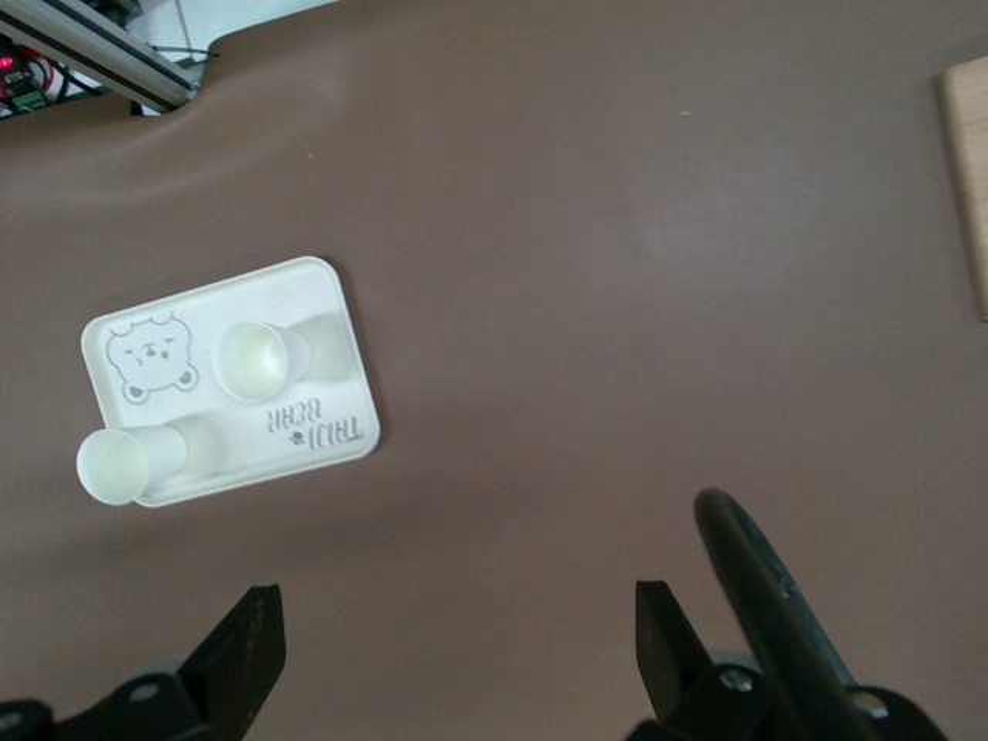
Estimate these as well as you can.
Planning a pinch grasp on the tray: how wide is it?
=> 21.9 centimeters
